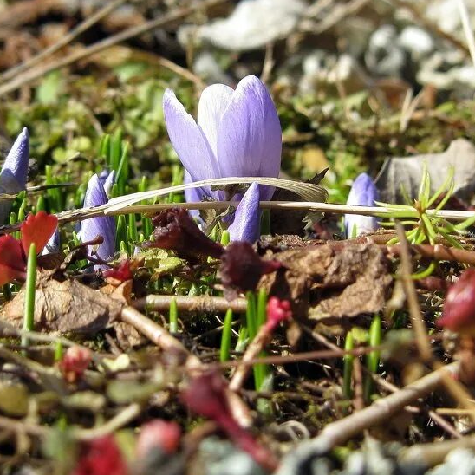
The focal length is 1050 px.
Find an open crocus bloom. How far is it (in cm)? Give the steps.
Location: (229, 145)
Edges: (214, 84), (255, 239)
Apparent span = sqrt((255 - 214)**2 + (239 - 84)**2) = 160 px
Real span ~ 3.9 cm
Distance from the camera = focal length * real span / apparent span = 1050 * 3.9 / 160 = 25.6 cm
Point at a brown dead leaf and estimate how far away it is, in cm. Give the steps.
Location: (332, 280)
Edges: (259, 282), (392, 279)
Apparent span = sqrt((392 - 259)**2 + (282 - 279)**2) = 133 px
Real span ~ 2.9 cm
Distance from the camera = focal length * real span / apparent span = 1050 * 2.9 / 133 = 22.9 cm
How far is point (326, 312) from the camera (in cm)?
22.4
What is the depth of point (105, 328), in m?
0.231
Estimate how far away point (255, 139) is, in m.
0.254
